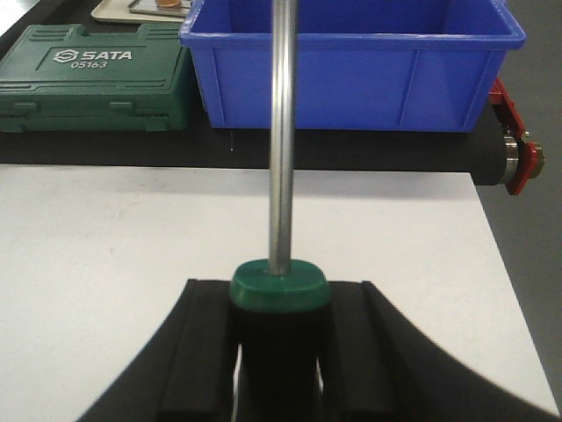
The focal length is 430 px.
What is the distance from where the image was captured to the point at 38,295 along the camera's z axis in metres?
0.58

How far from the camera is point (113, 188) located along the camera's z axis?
71.1cm

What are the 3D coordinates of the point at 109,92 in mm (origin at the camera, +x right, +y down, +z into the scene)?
(-273, -166, 704)

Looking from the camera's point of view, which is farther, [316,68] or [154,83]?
[154,83]

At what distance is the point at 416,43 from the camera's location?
1.972ft

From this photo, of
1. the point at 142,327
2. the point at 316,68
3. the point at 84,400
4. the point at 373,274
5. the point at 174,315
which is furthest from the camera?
the point at 316,68

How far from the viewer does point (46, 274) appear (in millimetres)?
599

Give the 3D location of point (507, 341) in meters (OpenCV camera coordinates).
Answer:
(0.269, 0.171, 0.517)

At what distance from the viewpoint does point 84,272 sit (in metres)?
0.60

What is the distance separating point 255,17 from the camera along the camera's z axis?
2.969 feet

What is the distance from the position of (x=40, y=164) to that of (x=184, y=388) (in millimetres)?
790

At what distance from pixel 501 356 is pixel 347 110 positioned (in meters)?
0.41

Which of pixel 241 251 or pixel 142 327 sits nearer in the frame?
pixel 142 327

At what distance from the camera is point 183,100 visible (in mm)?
731

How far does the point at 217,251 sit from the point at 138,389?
55.1 cm

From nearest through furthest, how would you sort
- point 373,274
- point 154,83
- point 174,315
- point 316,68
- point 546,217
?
point 174,315, point 373,274, point 316,68, point 154,83, point 546,217

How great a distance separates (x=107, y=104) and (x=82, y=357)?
39.3cm

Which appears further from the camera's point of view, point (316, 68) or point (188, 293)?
point (316, 68)

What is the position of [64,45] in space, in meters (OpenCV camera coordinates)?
(-0.395, -0.277, 0.809)

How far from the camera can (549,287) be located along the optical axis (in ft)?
4.67

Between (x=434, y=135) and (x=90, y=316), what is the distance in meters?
0.58

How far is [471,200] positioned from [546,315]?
0.94 metres

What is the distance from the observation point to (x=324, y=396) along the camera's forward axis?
0.297 ft
